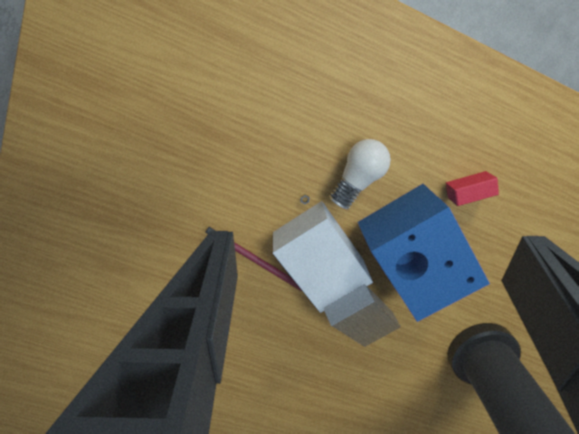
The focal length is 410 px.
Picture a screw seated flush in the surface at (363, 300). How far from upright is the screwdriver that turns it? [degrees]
58 deg
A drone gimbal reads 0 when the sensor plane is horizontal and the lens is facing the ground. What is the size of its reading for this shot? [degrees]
23 deg
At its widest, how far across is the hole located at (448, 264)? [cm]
0.9 centimetres
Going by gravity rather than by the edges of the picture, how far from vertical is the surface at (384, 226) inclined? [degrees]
0 deg
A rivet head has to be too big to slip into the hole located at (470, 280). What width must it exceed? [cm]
0.8 centimetres
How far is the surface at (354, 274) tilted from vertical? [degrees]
90 deg
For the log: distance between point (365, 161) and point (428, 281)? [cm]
13.9 centimetres
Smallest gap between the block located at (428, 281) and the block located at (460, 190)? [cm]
1.5 centimetres
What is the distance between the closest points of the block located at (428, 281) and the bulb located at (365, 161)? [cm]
3.0 centimetres
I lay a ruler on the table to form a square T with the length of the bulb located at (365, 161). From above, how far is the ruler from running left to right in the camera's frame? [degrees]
37 deg
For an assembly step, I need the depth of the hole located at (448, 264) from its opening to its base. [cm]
1.0 centimetres
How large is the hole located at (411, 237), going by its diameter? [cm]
0.8 centimetres
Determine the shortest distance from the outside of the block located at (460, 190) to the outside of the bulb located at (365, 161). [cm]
7.6 centimetres
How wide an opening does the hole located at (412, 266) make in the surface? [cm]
3.3 centimetres
